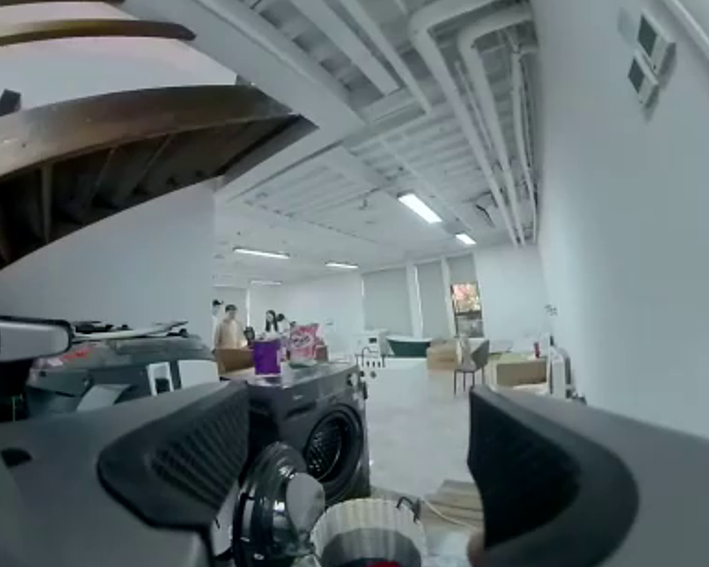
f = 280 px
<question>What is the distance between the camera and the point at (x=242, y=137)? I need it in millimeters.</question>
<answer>1677 millimeters</answer>
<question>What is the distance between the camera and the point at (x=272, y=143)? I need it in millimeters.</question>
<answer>1944 millimeters</answer>
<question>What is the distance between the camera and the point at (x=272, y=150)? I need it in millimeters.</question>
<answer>1934 millimeters</answer>
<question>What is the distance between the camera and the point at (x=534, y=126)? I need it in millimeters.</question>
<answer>1644 millimeters</answer>
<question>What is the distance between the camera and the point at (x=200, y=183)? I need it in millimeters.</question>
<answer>2207 millimeters</answer>
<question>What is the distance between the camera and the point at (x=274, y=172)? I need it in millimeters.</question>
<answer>2186 millimeters</answer>
